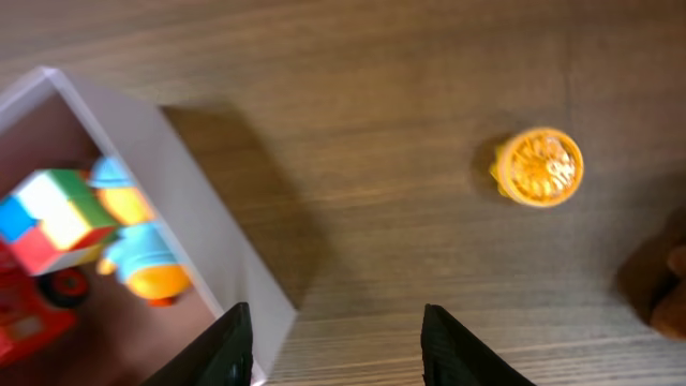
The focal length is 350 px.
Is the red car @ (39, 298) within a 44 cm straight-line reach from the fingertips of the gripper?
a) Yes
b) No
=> a
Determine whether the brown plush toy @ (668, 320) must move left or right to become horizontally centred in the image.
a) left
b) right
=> a
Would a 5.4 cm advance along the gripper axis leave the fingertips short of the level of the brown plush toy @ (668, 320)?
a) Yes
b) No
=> a
